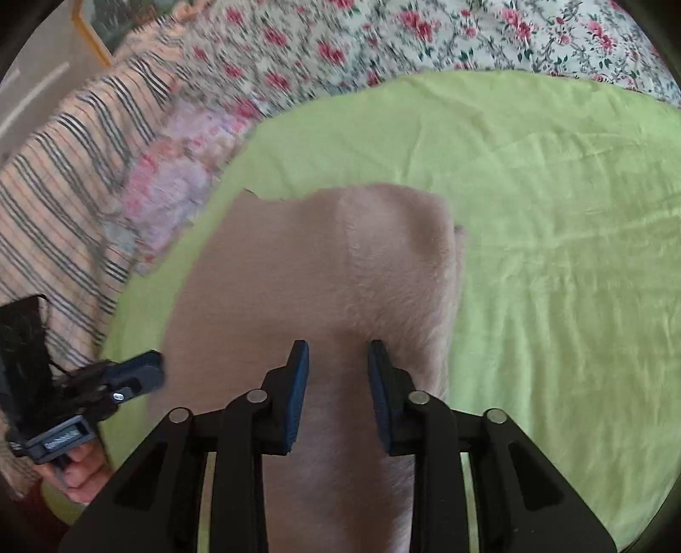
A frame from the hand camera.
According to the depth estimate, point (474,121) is 0.223 meters from the camera.
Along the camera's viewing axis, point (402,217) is 0.163 meters out.
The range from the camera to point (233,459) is 0.053 meters.
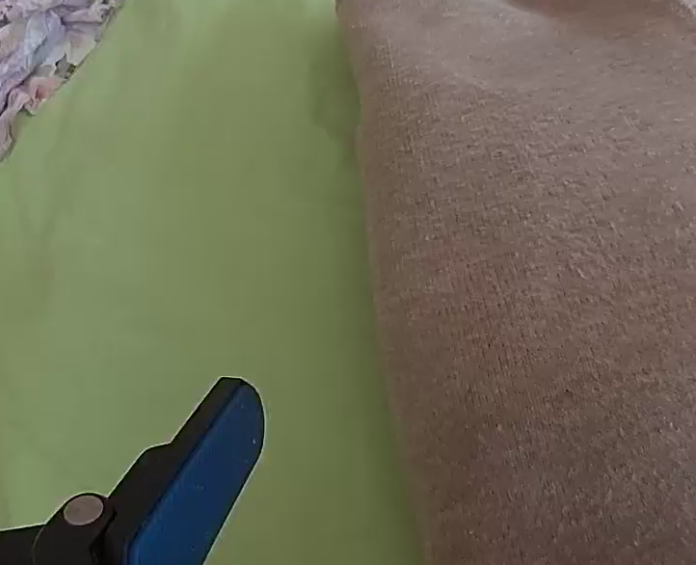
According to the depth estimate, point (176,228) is 0.289 meters from the camera.
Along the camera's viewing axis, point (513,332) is 0.159 meters out.
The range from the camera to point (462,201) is 0.184 meters.
